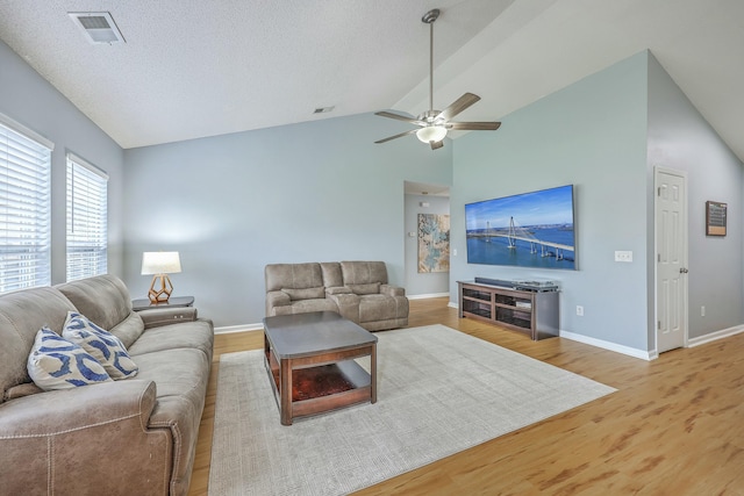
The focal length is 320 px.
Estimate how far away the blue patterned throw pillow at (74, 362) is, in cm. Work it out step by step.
Edges: (36, 334), (111, 379)
True span: about 41.1 cm
Span in the image = sqrt((111 - 36)^2 + (379 - 334)^2) = 87 px
Distance = focal length * true span / span in the image = 320 * 41.1 / 87 = 151.2 cm
